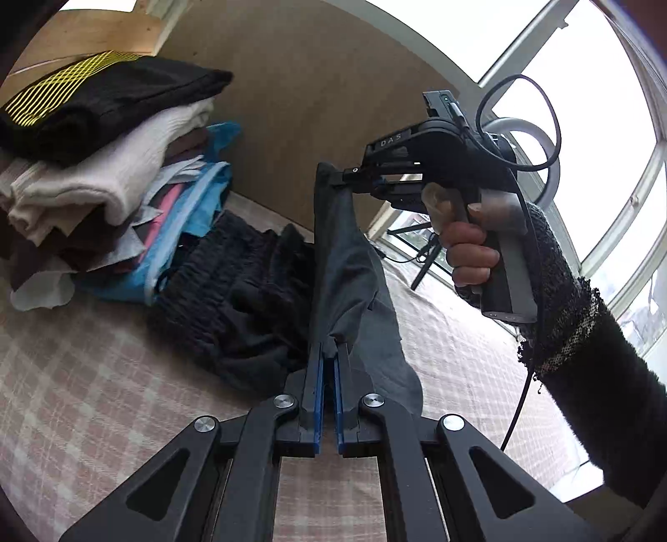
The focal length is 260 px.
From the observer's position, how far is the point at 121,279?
0.549 feet

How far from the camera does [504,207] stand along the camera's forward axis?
0.14 m

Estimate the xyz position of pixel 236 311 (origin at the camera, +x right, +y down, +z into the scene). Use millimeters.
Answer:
(-73, 23, 188)

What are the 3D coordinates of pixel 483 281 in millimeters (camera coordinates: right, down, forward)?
(110, -1, 161)

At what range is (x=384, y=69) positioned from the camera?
0.29 m

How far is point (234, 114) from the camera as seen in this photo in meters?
0.31

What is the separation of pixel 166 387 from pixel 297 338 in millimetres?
121

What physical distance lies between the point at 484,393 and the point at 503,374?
0.695 ft

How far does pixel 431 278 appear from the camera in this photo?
68.4 centimetres

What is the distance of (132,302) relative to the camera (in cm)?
18.5

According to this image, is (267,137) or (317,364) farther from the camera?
(267,137)

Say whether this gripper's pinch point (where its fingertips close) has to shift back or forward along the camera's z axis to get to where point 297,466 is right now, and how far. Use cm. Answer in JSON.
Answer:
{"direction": "forward", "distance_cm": 4.7}

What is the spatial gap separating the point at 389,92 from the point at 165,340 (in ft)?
1.44

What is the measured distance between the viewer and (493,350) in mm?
638

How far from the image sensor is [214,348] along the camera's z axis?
171mm

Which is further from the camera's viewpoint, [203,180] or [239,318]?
[203,180]

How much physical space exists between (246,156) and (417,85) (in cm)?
30.0

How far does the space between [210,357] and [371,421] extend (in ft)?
0.47

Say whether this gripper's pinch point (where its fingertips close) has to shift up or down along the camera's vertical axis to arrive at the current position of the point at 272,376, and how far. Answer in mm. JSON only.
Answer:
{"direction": "down", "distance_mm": 32}

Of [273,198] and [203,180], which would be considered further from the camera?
[273,198]

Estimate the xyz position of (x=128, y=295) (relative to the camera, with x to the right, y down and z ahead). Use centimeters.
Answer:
(-18.0, 1.2, 17.5)

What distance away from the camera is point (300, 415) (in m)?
0.07

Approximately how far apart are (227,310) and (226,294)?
0.056 ft

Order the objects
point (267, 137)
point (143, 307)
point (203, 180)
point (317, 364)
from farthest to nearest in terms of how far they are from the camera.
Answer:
point (267, 137) → point (203, 180) → point (143, 307) → point (317, 364)

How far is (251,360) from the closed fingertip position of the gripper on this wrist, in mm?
71

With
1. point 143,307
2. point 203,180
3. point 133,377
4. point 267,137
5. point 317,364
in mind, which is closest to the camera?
point 317,364

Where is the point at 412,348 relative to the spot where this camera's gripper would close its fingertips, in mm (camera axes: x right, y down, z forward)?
(134, 74, 264)
